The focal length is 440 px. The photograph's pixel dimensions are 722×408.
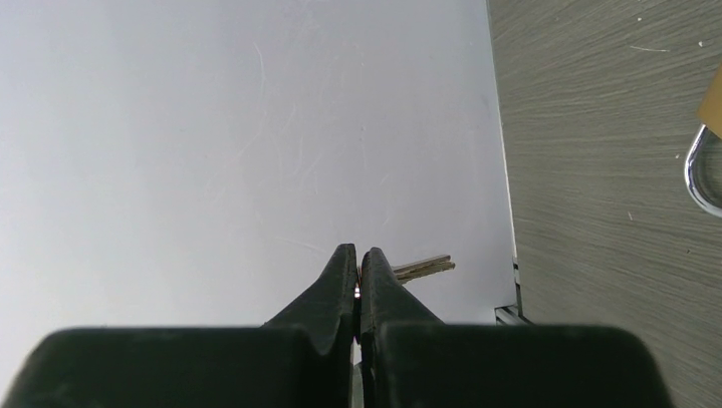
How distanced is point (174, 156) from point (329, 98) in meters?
0.229

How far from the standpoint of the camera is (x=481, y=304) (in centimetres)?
68.0

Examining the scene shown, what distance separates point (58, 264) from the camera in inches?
23.30

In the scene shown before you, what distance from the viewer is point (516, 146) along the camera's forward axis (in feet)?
1.704

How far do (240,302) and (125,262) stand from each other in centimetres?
16.7

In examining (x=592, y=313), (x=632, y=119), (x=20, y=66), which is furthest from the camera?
(x=20, y=66)

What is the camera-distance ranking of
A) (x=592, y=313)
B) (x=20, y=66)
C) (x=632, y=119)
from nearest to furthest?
(x=632, y=119), (x=592, y=313), (x=20, y=66)

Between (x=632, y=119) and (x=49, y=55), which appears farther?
(x=49, y=55)

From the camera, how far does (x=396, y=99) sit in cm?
63.1

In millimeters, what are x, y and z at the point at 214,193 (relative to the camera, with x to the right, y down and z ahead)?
(-205, -14, 610)

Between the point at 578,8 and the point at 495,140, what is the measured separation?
297 millimetres

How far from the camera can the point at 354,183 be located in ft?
2.085

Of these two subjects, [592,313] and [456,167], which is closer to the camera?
[592,313]

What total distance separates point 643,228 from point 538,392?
365mm

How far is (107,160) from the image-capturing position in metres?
0.586

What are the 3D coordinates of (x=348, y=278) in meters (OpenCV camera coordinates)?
(-0.003, 0.019, 0.111)

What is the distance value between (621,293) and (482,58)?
1.314ft

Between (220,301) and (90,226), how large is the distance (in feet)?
0.662

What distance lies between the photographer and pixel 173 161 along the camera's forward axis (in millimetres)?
597

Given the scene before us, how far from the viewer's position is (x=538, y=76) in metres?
0.447

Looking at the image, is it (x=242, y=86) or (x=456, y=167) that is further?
(x=456, y=167)

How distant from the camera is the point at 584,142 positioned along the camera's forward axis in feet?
1.275

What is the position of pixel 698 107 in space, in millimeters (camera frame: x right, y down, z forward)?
(202, -58, 254)
